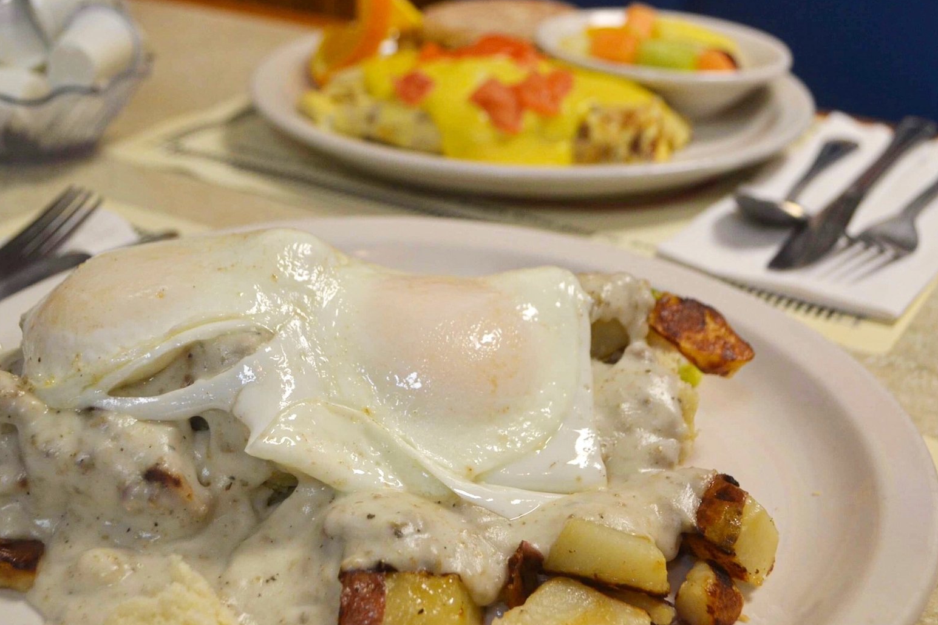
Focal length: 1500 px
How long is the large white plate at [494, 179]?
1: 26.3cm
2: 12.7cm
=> 1: 26.3cm
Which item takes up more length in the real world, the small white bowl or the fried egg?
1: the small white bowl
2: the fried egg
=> 2: the fried egg
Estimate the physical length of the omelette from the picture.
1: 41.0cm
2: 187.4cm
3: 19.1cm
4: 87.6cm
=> 3: 19.1cm
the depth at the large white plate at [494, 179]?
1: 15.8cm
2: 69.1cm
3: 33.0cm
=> 2: 69.1cm
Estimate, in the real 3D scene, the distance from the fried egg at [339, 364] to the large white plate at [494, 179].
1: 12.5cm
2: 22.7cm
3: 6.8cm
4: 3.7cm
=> 2: 22.7cm
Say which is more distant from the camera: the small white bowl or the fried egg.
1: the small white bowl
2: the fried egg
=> 1: the small white bowl
